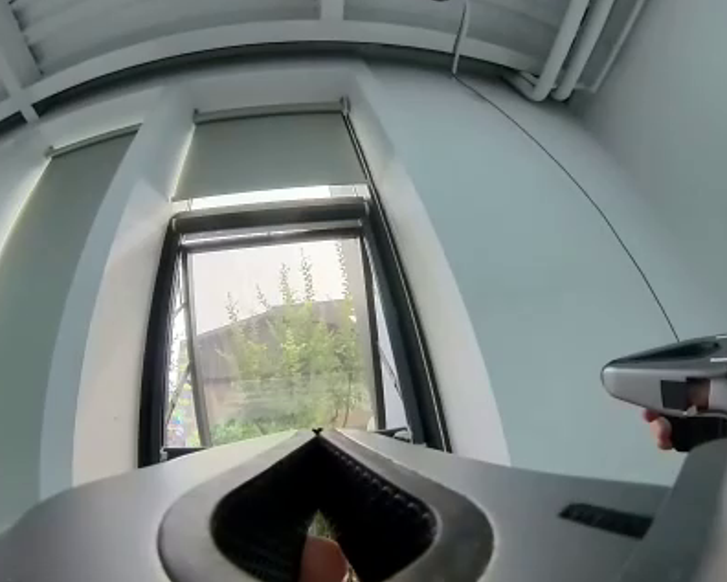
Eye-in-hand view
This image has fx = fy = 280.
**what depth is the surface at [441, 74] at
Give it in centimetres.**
About 128 centimetres.

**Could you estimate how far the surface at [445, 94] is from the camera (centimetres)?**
About 112 centimetres.

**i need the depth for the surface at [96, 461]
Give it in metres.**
About 0.32 metres.

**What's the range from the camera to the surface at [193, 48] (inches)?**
About 35 inches.

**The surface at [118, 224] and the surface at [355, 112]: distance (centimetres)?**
About 106 centimetres.

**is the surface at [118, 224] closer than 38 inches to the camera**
Yes.

